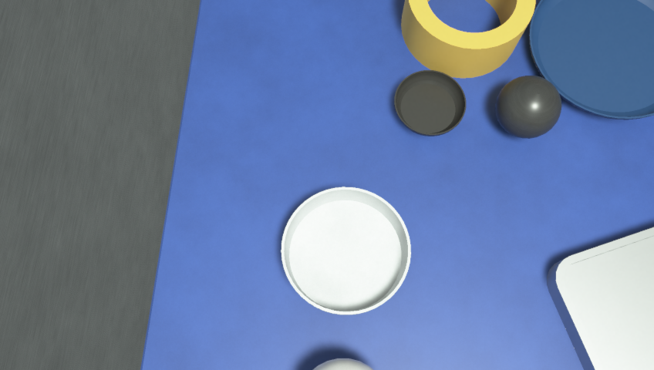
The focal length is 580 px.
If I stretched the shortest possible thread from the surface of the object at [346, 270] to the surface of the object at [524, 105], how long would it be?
~116 millimetres
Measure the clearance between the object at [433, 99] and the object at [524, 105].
~23 millimetres
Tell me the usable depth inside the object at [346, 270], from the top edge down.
~20 millimetres
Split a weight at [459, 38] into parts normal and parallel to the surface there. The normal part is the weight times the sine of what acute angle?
~90°
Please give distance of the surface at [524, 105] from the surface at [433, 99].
~80 millimetres
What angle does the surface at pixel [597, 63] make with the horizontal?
~0°
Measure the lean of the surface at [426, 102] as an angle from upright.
~90°
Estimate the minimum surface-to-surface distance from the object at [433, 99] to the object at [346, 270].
~68 millimetres
